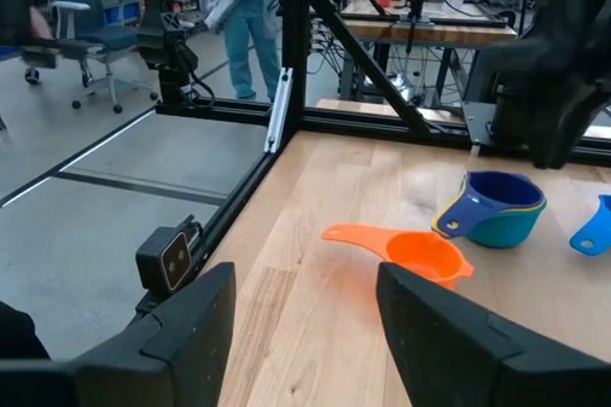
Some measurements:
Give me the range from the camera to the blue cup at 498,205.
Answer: 15.7 in
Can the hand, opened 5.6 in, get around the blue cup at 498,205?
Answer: yes
